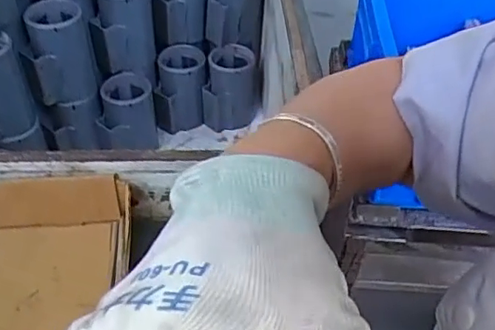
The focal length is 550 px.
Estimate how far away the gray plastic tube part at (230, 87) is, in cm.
98.7
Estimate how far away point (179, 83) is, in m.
0.94
